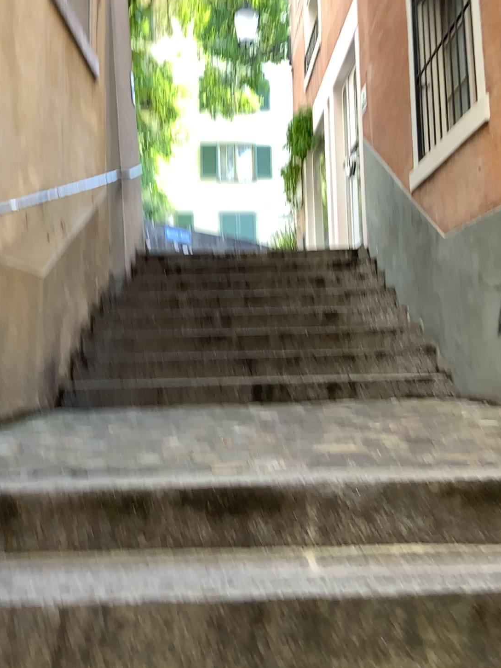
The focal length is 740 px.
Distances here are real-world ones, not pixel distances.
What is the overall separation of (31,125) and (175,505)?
2957 mm

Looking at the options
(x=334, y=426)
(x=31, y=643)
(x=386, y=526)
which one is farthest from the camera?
(x=334, y=426)

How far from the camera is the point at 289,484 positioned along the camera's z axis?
174 centimetres

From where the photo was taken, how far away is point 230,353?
4848 millimetres

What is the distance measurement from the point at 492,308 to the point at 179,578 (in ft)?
8.38

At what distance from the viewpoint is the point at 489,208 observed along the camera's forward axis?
3661mm

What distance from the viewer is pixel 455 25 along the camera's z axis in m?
4.41

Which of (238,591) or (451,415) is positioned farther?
(451,415)

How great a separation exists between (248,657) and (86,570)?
1.27 ft

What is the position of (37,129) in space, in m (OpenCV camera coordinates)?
(-1.23, -1.18, 4.17)

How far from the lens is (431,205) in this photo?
15.8 feet

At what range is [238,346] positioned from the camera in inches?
195

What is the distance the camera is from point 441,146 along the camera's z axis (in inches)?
179

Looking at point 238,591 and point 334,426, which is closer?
point 238,591

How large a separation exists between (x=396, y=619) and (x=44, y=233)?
10.9 ft

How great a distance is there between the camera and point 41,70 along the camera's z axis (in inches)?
168

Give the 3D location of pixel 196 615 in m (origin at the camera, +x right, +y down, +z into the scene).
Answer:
(-0.10, 0.53, 1.40)

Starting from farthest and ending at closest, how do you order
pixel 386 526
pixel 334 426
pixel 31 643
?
pixel 334 426 > pixel 386 526 > pixel 31 643

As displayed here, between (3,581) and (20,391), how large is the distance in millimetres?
2209

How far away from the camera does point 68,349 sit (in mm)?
4727

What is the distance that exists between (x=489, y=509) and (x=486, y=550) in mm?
143

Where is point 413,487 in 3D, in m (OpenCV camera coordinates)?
(0.38, 0.36, 1.74)
